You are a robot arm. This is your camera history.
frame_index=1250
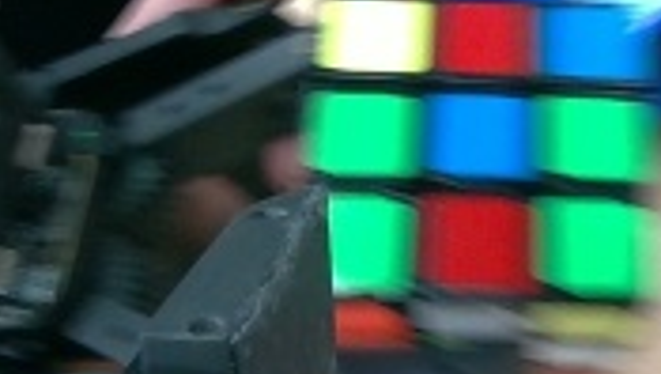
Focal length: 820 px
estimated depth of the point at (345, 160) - 5.6 inches
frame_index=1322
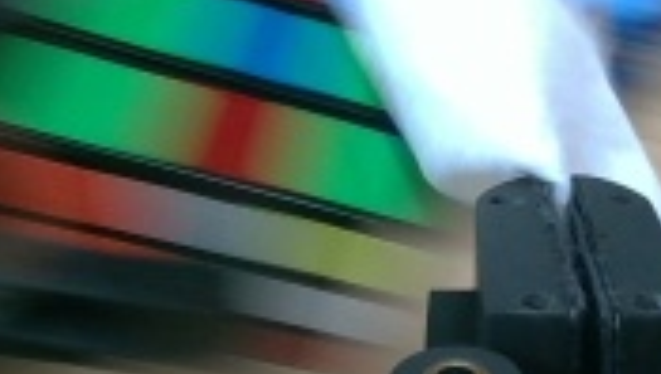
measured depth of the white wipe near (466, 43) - 5.7 inches
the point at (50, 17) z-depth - 6.5 inches
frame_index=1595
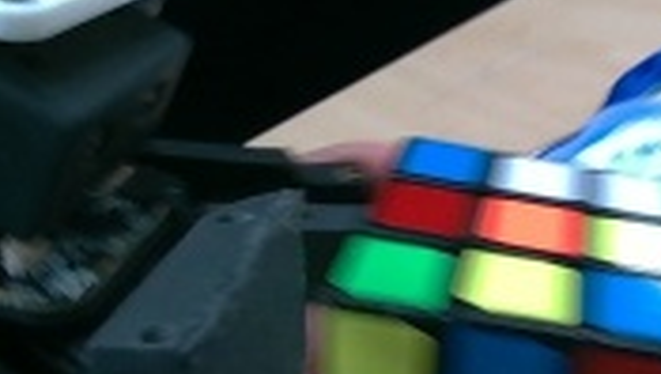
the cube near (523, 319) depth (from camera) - 4.6 inches
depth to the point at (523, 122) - 16.5 inches
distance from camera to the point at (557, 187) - 5.8 inches
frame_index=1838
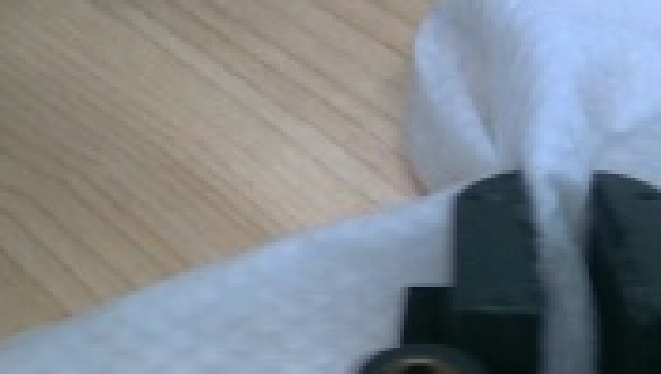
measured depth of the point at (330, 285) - 3.9 inches
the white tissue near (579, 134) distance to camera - 3.8 inches
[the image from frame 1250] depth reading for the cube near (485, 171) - 5.4 inches
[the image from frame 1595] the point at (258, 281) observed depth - 3.2 inches
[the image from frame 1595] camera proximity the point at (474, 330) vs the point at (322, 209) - the point at (474, 330)
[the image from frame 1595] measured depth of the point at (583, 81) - 17.1 inches
